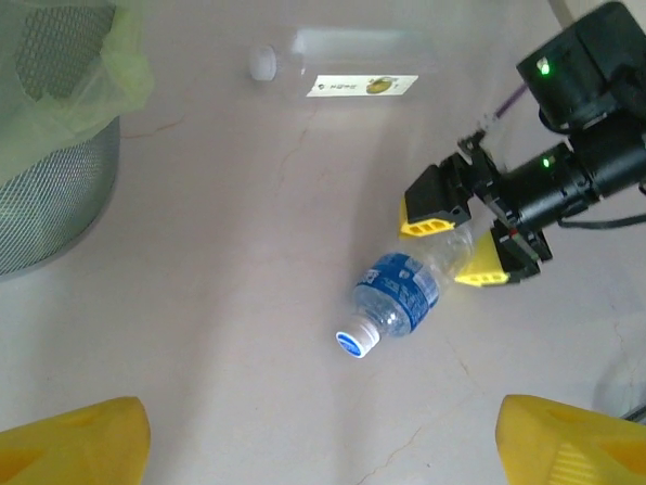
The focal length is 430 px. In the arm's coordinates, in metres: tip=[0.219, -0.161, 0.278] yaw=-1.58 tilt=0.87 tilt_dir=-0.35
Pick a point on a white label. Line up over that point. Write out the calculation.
White label: at (327, 86)
Spot straight below the gripper: (195, 419)
Gap right in the picture: about 0.098 m
Gap up in the picture: about 0.315 m
Picture right, in the arm's axes = (cos(yaw), sin(yaw)) = (cos(-1.58), sin(-1.58)) = (-0.009, -1.000)
Picture up, in the arm's axes = (-sin(yaw), cos(yaw)) = (1.000, -0.009)
Move = gap right * picture right + gap up * picture up = 0.098 * (-0.009, -1.000) + 0.315 * (1.000, -0.009) = (0.314, -0.101) m
New position = tip + move = (0.219, -0.161) + (0.314, -0.101) = (0.533, -0.262) m
Length of the move = sqrt(0.314^2 + (-0.101)^2) = 0.330 m
Lined up before moving (within 0.02 m)? 0.330 >= 0.02, so no
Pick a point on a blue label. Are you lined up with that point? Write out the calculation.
Blue label: at (397, 276)
Spot straight below the gripper: (195, 419)
Gap right in the picture: about 0.149 m
Gap up in the picture: about 0.112 m
Picture right, in the arm's axes = (cos(yaw), sin(yaw)) = (cos(-1.58), sin(-1.58)) = (-0.009, -1.000)
Picture up, in the arm's axes = (-sin(yaw), cos(yaw)) = (1.000, -0.009)
Move = gap right * picture right + gap up * picture up = 0.149 * (-0.009, -1.000) + 0.112 * (1.000, -0.009) = (0.111, -0.150) m
New position = tip + move = (0.219, -0.161) + (0.111, -0.150) = (0.330, -0.311) m
Length of the move = sqrt(0.111^2 + (-0.150)^2) = 0.187 m
Lined up (within 0.02 m)? 0.187 >= 0.02, so no
